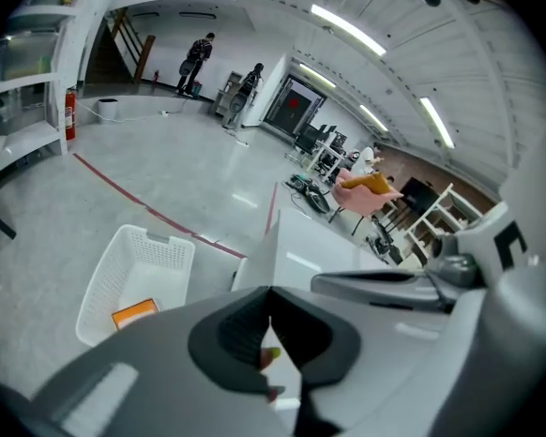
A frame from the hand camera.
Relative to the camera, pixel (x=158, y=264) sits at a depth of 43.9cm.
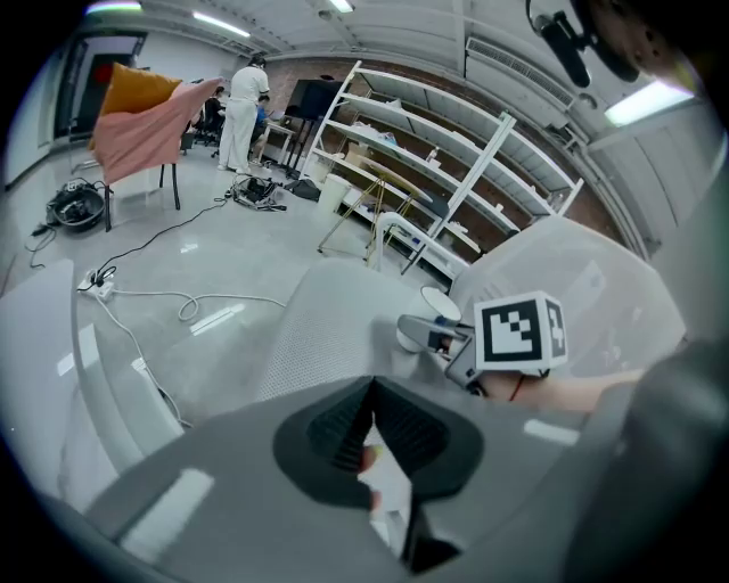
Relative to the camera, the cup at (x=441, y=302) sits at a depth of 25.6cm.
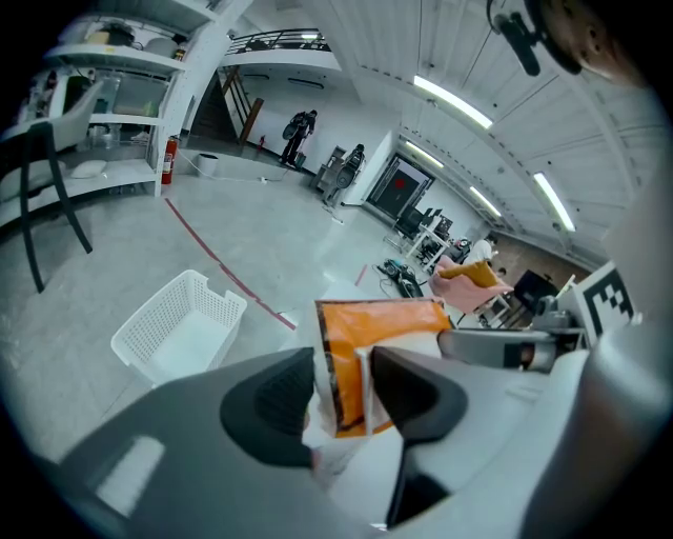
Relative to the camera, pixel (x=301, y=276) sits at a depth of 103.1cm.
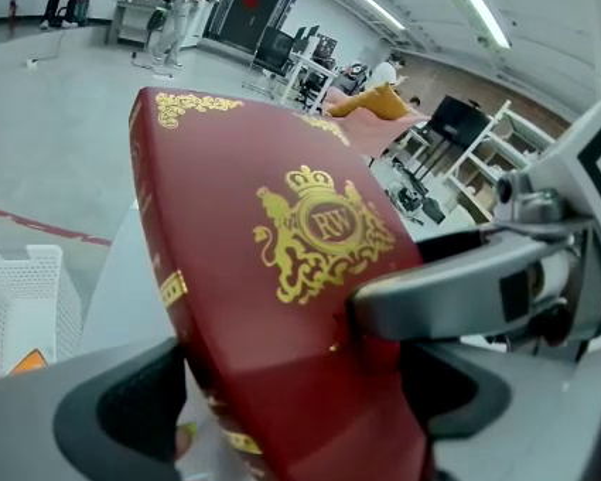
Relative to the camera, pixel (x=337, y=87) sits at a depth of 295.7cm.
